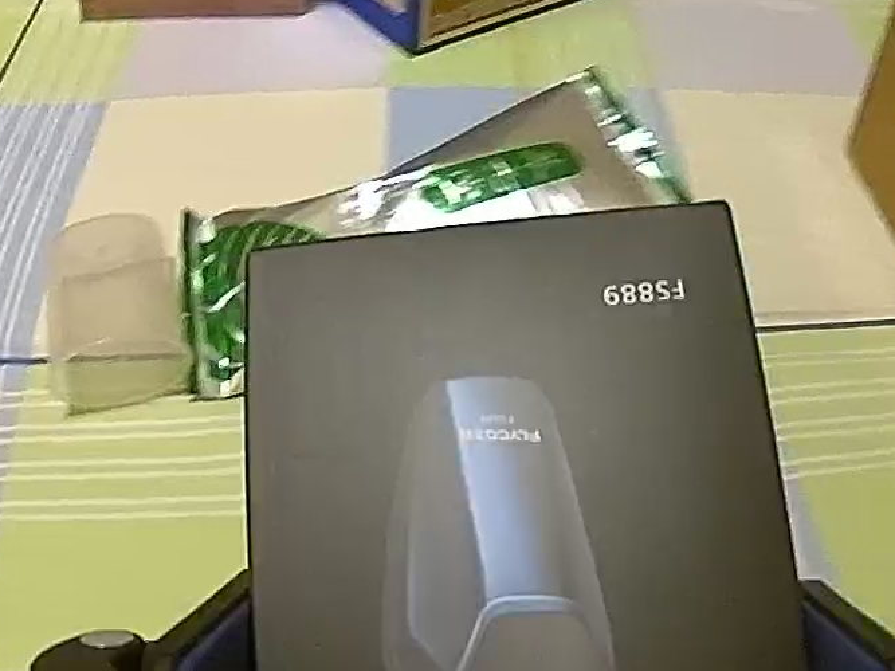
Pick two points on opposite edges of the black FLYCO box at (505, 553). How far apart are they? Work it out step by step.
Physical span ≈ 7.4 cm
Edges: (253, 574), (788, 530)
Apparent span = sqrt((788 - 253)^2 + (574 - 530)^2) = 537 px
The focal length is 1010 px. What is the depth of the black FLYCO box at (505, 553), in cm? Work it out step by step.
Depth = focal length * physical span / apparent span = 1010 * 7.4 / 537 = 13.9 cm
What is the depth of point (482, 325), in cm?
14.5
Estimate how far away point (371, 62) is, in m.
0.509
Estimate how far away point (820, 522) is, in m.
0.353
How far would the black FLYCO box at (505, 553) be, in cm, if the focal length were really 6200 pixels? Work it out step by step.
Depth = focal length * physical span / apparent span = 6200 * 7.4 / 537 = 85.4 cm
